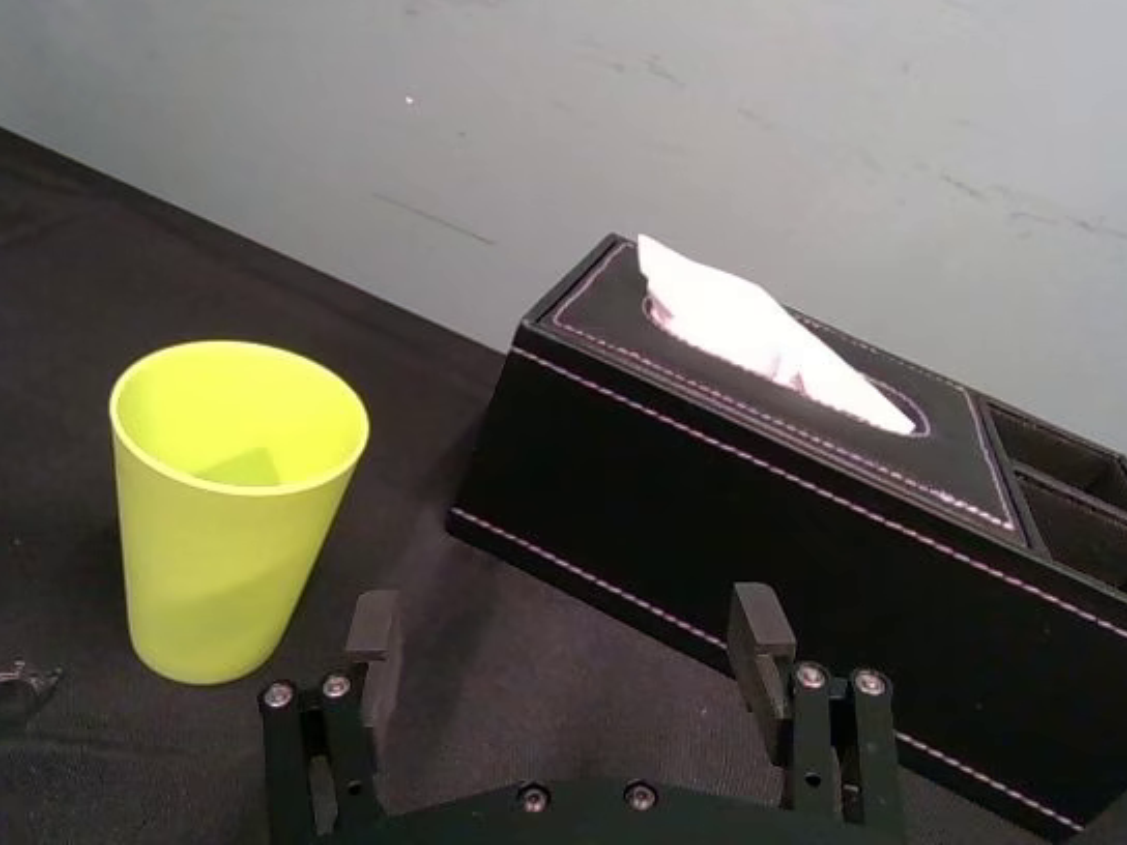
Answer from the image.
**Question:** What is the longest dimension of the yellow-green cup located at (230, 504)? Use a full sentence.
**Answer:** The real-world length of the yellow-green cup located at (230, 504) comes to approximately 9.4 centimetres.

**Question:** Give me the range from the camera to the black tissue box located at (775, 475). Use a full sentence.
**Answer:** By my estimate, the black tissue box located at (775, 475) is 25.7 centimetres from the camera.

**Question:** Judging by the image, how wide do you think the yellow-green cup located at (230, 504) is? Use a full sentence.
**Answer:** A grasp on the yellow-green cup located at (230, 504) requires a jaw opening of about 5.5 centimetres.

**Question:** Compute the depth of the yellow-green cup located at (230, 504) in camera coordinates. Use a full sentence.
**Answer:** The depth of the yellow-green cup located at (230, 504) is 18.6 centimetres.

